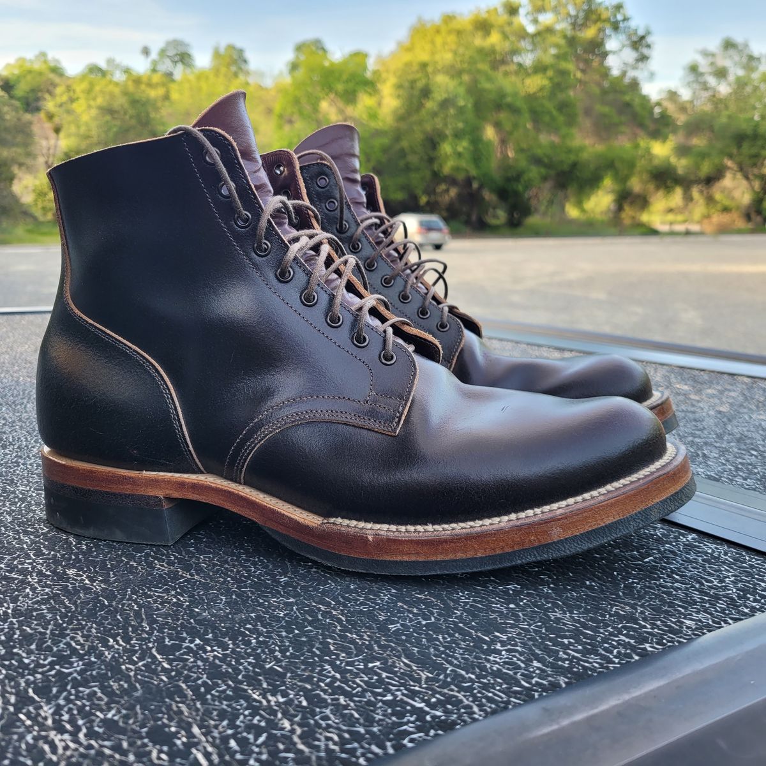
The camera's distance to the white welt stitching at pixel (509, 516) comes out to 437 mm.
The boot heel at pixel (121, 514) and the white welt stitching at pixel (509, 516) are 185 mm apart.
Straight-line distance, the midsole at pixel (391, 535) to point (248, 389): 97 mm.
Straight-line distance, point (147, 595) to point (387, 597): 102 mm.
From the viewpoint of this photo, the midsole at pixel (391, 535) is 441 mm away.
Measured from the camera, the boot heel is 483 mm away.
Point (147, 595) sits 434 mm from the camera.
